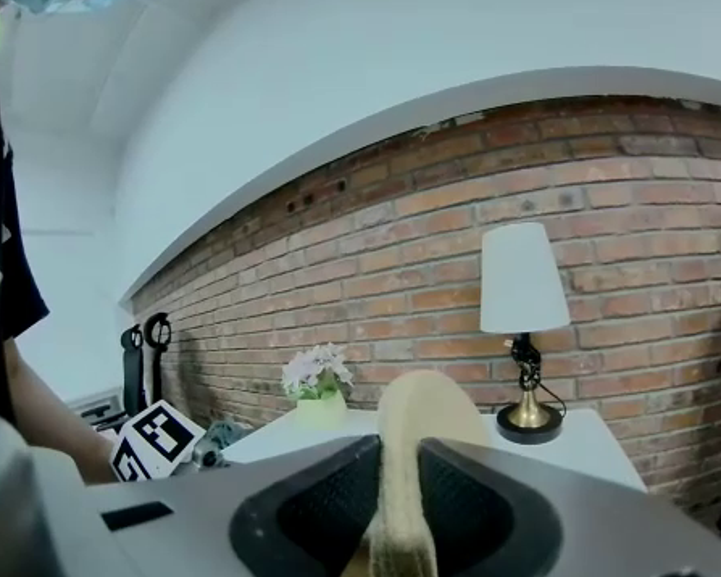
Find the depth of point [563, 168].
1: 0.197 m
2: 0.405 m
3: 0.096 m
2
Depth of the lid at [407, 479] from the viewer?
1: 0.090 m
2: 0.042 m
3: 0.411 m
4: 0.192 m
1
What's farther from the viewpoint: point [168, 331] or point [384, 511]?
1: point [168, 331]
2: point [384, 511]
1
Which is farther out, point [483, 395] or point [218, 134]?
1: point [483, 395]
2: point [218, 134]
2
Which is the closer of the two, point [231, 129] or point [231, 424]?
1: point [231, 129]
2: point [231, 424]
1
